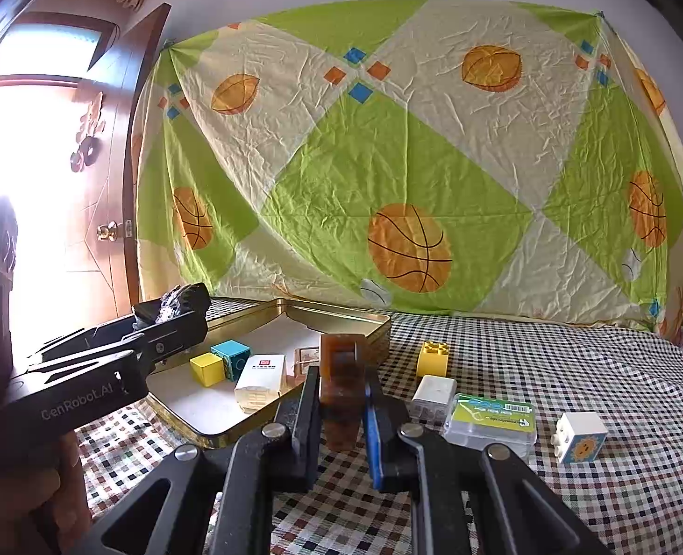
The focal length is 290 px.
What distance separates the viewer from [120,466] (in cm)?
13.5

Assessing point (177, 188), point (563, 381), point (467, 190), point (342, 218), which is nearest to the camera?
point (563, 381)

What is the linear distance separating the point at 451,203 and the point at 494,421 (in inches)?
15.00

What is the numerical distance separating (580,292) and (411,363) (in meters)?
0.38

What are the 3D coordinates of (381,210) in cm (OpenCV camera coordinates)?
(7.2, -12.0, 50.5)

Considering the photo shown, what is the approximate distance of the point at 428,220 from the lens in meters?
0.48

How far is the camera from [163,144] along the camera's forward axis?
637mm

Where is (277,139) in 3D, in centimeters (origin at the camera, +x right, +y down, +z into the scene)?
(-13.0, -28.8, 53.8)

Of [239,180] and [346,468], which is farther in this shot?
[239,180]

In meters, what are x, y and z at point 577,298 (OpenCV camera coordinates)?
(0.448, 0.029, 0.408)

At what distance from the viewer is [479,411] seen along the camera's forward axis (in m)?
0.20

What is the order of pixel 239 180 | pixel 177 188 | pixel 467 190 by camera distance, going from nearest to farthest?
pixel 467 190, pixel 239 180, pixel 177 188

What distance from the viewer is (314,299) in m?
0.61

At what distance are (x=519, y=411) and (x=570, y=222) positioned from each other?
0.41 meters

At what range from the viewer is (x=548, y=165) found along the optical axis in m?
0.40

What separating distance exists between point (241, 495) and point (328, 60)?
0.67 m

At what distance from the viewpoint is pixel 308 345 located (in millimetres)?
387

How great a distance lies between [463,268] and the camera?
478mm

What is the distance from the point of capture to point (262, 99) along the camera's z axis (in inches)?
20.99

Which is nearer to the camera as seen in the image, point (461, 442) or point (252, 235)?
point (461, 442)

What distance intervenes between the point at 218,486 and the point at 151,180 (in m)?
0.85

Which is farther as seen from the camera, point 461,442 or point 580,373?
point 580,373

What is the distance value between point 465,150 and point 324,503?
0.53 meters
